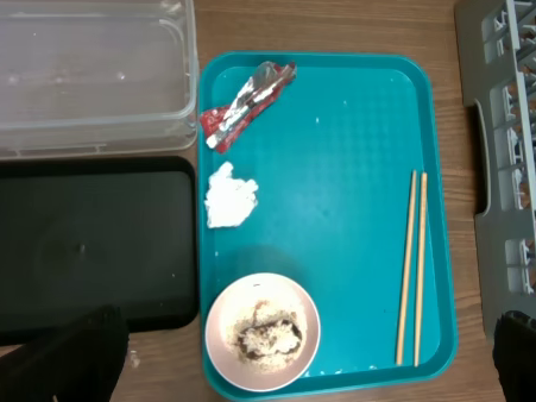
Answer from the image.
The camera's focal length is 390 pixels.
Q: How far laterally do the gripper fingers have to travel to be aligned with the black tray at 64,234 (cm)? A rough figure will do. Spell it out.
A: Twenty-eight centimetres to the left
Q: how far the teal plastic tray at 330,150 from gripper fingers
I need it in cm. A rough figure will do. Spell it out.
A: Forty-one centimetres
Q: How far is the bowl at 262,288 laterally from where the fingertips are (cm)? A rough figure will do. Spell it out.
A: Six centimetres to the left
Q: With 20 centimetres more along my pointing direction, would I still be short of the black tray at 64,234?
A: Yes
